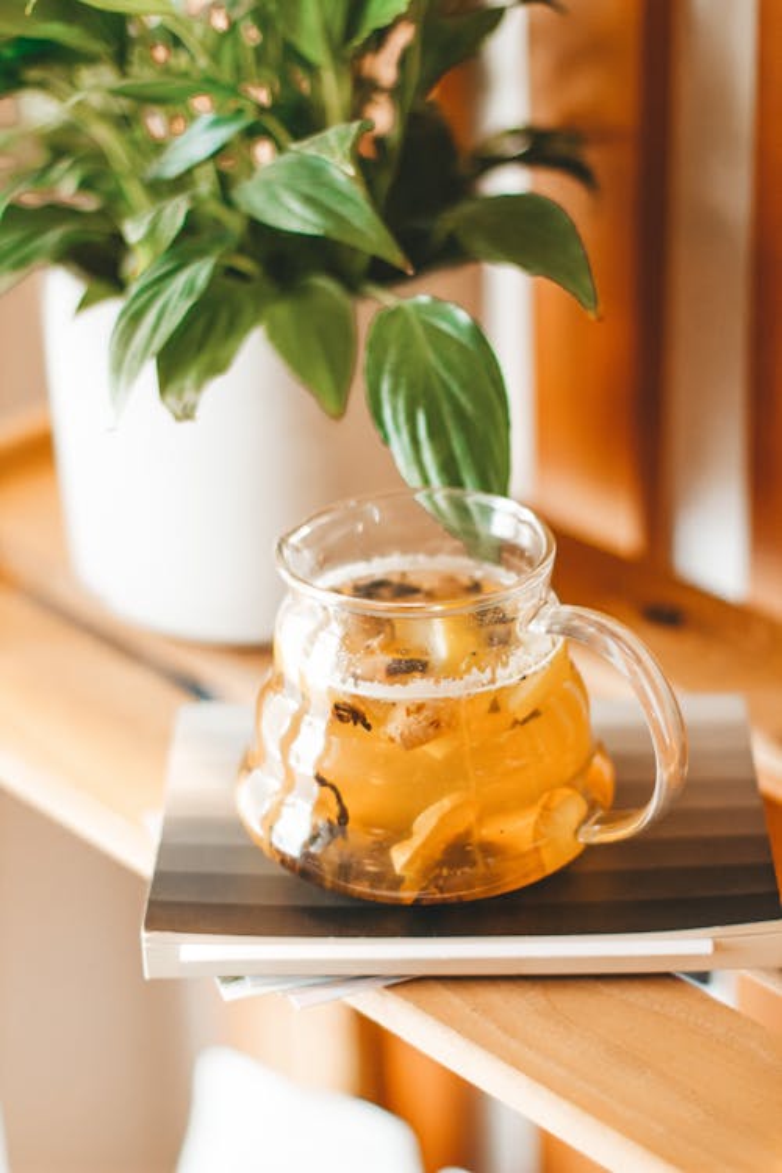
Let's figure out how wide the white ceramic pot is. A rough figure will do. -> 173 mm
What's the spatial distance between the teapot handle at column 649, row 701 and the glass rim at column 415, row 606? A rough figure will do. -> 73 mm
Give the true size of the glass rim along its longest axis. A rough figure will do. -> 80 mm
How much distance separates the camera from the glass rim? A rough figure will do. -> 702 mm
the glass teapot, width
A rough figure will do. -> 121 mm
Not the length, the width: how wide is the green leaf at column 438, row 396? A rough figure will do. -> 41 mm
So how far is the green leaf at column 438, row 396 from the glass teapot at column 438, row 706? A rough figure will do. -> 115 mm
